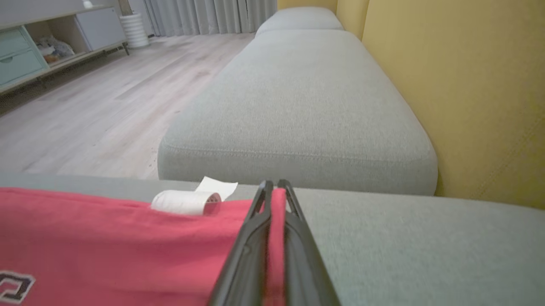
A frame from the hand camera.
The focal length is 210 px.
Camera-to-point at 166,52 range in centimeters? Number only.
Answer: 235.2
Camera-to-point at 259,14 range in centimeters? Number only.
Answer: 280.6
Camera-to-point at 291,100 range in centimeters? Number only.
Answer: 44.8
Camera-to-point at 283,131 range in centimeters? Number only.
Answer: 38.7
